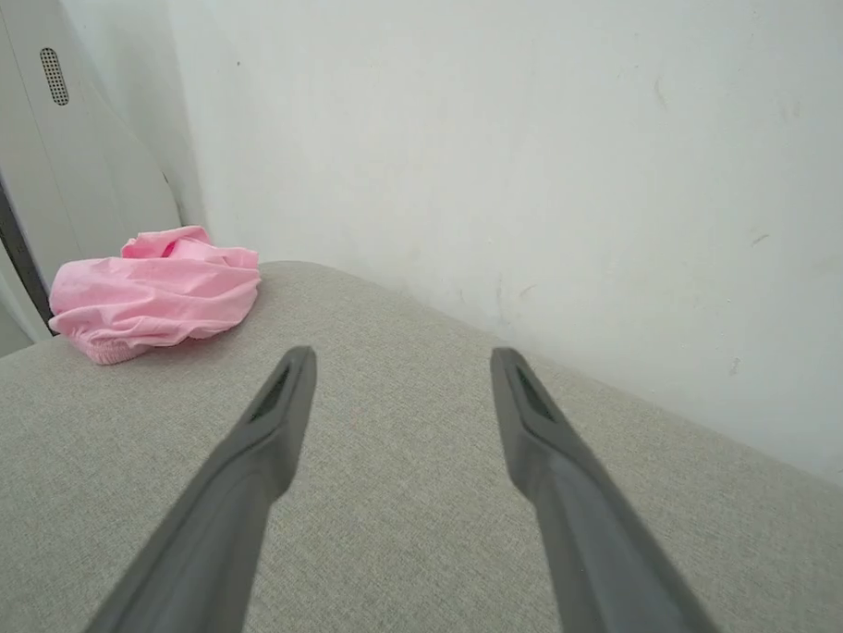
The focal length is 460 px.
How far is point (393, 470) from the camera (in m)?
0.279
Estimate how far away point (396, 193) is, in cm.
64.1
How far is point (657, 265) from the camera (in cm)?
46.0
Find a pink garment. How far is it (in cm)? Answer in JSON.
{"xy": [152, 297], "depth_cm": 36.7}
